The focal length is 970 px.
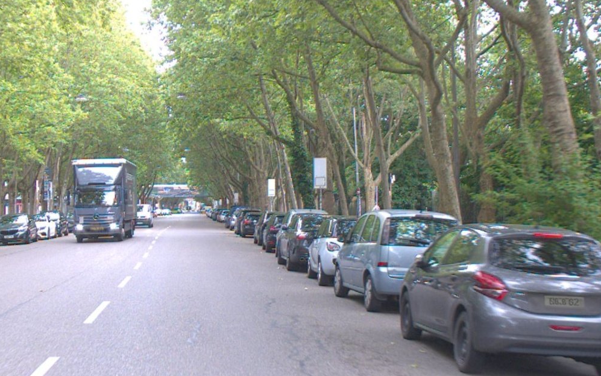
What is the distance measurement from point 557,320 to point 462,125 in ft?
128

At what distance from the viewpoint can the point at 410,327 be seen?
12547mm

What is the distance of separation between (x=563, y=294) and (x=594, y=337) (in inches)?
18.4

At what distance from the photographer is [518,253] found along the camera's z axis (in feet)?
32.2

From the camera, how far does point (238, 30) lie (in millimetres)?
30648

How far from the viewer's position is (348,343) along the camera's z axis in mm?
11603

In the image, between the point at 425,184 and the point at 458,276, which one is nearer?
the point at 458,276

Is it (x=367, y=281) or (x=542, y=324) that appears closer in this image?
(x=542, y=324)

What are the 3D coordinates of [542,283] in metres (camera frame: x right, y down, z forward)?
(2.32, 0.88, 9.68)

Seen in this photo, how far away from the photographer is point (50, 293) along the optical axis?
17.7 m

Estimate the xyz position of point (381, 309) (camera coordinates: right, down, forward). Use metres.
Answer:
(1.29, 1.87, 15.81)

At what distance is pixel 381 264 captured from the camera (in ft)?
49.9

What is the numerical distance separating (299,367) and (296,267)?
16.4 metres

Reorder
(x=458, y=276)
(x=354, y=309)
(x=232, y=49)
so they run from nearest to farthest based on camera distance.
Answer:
(x=458, y=276), (x=354, y=309), (x=232, y=49)

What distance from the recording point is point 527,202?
51.3 ft

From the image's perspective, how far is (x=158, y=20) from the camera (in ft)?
172

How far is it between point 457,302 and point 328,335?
7.62 ft

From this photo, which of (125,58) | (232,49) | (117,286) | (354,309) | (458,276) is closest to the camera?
(458,276)

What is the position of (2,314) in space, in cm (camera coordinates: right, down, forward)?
(-435, 175, 1386)

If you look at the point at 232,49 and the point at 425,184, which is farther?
the point at 425,184

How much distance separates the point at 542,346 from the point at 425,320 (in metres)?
2.52

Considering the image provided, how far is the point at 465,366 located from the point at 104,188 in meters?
37.8

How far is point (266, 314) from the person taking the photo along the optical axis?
47.3ft
